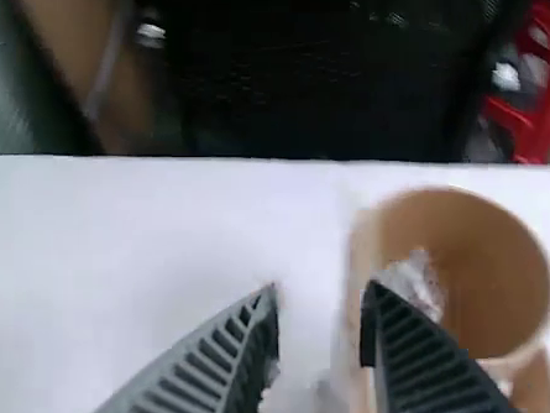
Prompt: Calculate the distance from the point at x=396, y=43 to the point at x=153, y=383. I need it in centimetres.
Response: Approx. 69.5 centimetres

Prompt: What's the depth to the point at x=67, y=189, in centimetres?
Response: Approx. 47.2 centimetres

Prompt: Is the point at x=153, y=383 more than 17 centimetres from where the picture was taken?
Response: No

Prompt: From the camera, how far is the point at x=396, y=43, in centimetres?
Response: Approx. 72.3 centimetres

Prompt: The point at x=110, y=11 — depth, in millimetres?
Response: Approx. 1386 millimetres

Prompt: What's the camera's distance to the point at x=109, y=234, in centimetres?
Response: Approx. 44.4 centimetres

